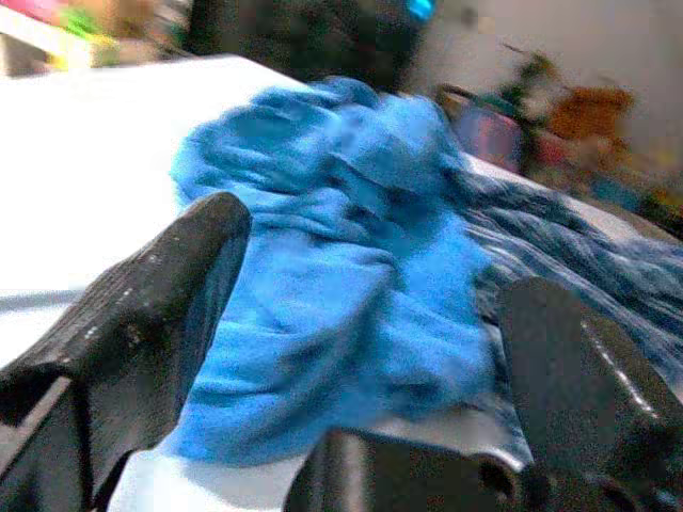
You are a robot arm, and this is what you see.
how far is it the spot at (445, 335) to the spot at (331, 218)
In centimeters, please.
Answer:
9
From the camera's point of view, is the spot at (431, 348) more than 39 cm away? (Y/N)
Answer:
N
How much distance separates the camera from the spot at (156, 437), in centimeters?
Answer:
7
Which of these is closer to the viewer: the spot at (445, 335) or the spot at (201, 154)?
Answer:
spot at (445, 335)
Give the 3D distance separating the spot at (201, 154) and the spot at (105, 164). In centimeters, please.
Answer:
11
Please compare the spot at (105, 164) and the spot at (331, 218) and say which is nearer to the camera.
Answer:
spot at (331, 218)
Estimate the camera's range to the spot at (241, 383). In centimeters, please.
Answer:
15
